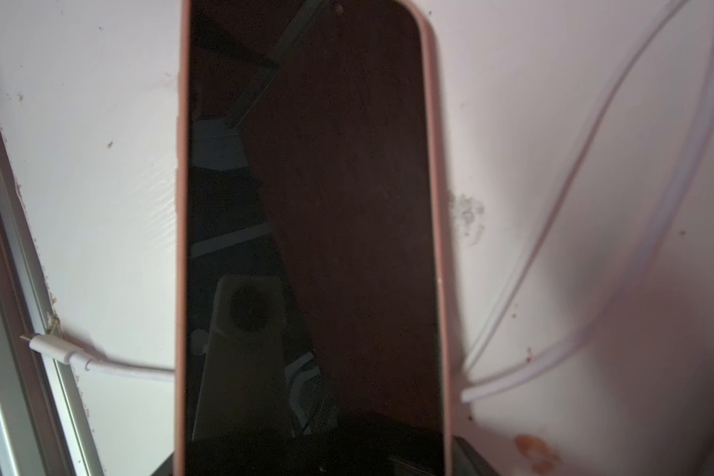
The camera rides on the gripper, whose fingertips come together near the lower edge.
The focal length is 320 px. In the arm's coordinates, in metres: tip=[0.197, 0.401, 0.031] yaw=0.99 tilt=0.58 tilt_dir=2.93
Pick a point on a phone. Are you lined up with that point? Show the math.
Phone: pixel (312, 245)
Where the gripper would land: (320, 458)
Error right in the picture: about -0.002 m
Error up in the picture: about 0.059 m
Picture right, in the arm's axes = (cos(yaw), sin(yaw)) = (cos(0.99), sin(0.99)) = (0.549, 0.836)
Picture up, in the arm's axes = (-sin(yaw), cos(yaw)) = (-0.836, 0.549)
Move = error right * picture right + error up * picture up = -0.002 * (0.549, 0.836) + 0.059 * (-0.836, 0.549) = (-0.050, 0.031) m
New position = tip + move = (0.197, 0.401) + (-0.050, 0.031) = (0.147, 0.432) m
Distance to move = sqrt((-0.050)^2 + 0.031^2) = 0.059 m
Lined up (within 0.02 m)? 0.059 >= 0.02, so no
